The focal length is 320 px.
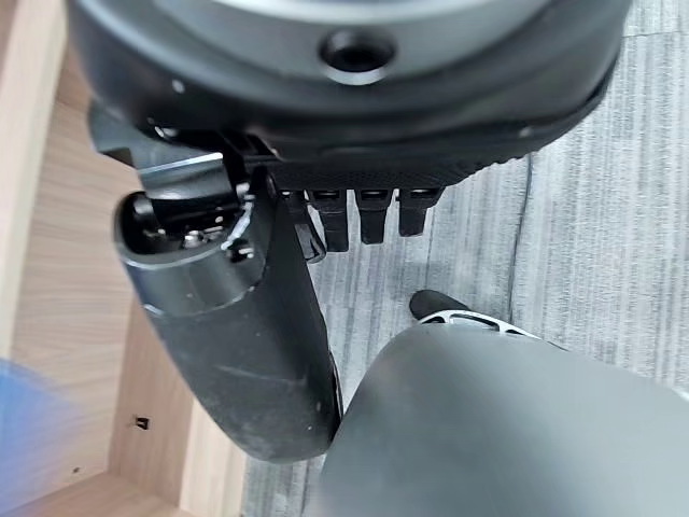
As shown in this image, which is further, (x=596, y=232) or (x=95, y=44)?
(x=596, y=232)

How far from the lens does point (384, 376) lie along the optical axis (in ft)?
0.320

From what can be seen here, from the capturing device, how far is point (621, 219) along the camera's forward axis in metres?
0.453

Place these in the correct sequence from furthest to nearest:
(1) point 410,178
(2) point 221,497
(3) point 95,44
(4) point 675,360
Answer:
(2) point 221,497
(4) point 675,360
(1) point 410,178
(3) point 95,44

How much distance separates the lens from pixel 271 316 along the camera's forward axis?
6.6 centimetres

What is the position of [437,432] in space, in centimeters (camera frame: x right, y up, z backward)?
(2.2, -3.8, -7.6)

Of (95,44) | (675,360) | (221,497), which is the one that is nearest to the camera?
(95,44)

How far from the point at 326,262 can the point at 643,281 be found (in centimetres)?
46.6

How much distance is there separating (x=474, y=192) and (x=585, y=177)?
0.491 ft

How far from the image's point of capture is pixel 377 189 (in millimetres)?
78

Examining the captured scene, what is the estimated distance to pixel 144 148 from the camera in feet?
0.185

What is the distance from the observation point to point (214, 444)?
1.856 feet

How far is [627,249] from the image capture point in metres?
0.448

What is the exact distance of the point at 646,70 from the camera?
45.8 centimetres

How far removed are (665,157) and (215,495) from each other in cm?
85.7

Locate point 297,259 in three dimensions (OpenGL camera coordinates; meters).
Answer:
(-0.010, 0.002, -0.071)

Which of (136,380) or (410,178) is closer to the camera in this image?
(410,178)

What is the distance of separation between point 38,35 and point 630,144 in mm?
701

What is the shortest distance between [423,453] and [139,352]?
721 mm

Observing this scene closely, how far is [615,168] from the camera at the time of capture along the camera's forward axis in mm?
462

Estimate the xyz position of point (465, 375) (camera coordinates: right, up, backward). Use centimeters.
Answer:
(3.5, -3.0, -9.2)

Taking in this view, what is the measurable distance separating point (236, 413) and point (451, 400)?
5.4 centimetres

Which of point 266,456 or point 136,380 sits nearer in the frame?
point 266,456
